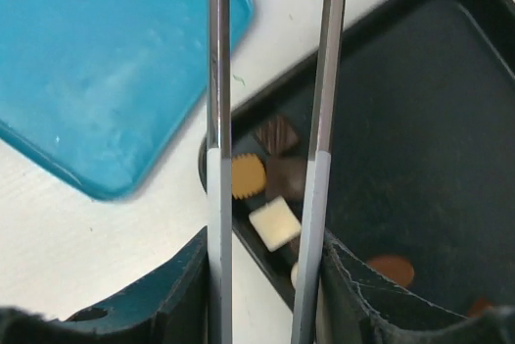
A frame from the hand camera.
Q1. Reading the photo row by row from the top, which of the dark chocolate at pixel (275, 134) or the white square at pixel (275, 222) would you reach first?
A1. the dark chocolate

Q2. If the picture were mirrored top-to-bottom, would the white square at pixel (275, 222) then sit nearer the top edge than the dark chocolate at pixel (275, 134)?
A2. yes

